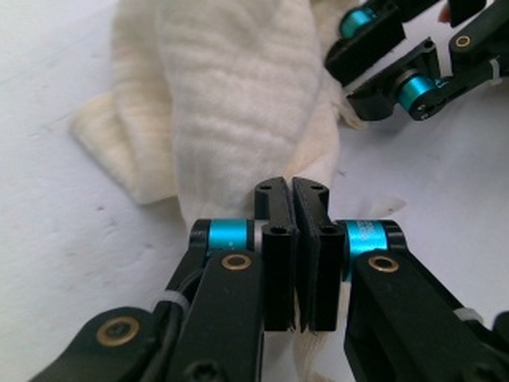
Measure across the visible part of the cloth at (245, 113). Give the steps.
Actual span ~ 12.6 cm
Opposite edges: (77, 113), (349, 113)
Span in pixels = 349 - 77 = 272 px
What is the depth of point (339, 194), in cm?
15.0
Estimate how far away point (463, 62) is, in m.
0.14
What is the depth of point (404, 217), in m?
0.15
